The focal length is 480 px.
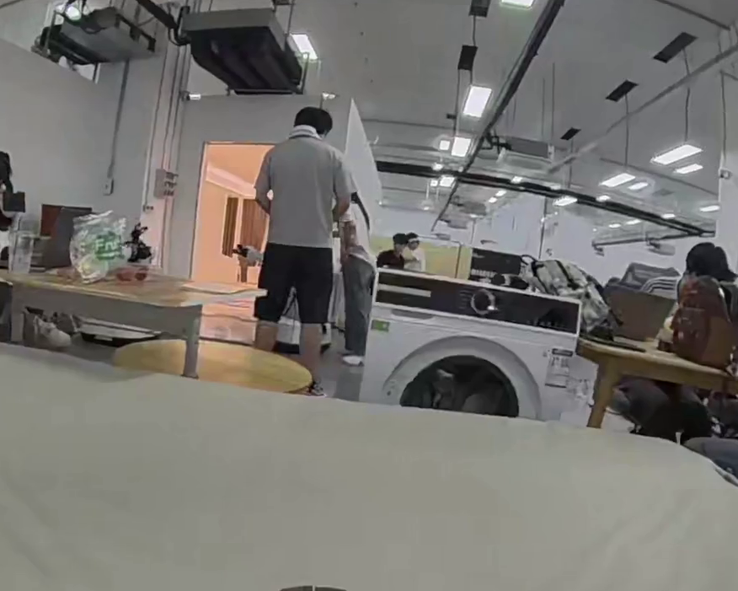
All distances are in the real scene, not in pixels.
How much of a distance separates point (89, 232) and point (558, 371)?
1301 millimetres

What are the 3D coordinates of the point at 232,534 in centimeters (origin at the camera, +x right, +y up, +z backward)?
(-13.1, -22.9, -40.9)

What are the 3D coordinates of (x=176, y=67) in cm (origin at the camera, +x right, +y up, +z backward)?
(-245.7, 318.6, -574.2)

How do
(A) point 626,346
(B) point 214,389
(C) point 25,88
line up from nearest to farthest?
(B) point 214,389 → (A) point 626,346 → (C) point 25,88

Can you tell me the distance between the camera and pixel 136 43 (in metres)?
4.955

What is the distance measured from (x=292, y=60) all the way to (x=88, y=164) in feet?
9.384

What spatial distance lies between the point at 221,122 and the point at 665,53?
7045 mm

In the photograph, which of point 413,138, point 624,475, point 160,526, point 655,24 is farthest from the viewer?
point 413,138

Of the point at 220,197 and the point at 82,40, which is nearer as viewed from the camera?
the point at 82,40

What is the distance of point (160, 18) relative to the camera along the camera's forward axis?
4752 mm

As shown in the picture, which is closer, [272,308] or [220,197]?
[272,308]

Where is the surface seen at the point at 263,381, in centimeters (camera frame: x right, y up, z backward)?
(-37.4, -30.1, -164.7)

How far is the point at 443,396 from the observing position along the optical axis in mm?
1320

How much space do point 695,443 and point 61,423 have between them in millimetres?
1546

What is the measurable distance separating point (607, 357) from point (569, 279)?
1.215 ft

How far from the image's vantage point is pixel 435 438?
81.3 centimetres

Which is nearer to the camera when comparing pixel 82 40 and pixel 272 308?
pixel 272 308

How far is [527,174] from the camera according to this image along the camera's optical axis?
317.74 inches

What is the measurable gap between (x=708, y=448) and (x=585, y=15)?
7.090 metres

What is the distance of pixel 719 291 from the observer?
1207 millimetres

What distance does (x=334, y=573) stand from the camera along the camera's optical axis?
37.4 centimetres

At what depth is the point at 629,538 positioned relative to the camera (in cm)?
49.6

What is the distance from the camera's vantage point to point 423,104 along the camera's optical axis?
796.4cm
